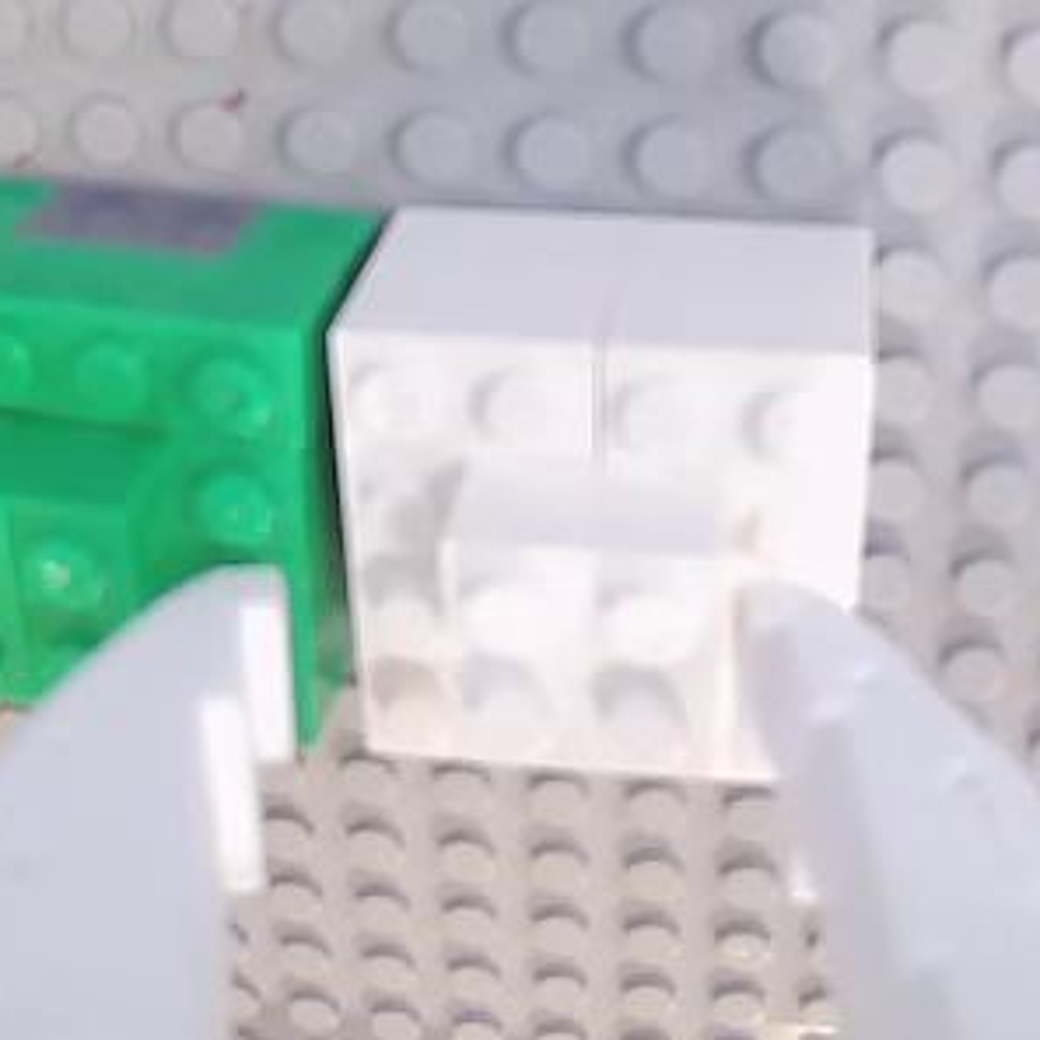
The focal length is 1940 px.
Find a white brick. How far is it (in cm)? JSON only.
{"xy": [604, 446], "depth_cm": 11.5}
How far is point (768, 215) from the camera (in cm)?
13.0
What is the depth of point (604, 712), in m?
0.12
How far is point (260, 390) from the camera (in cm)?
11.6
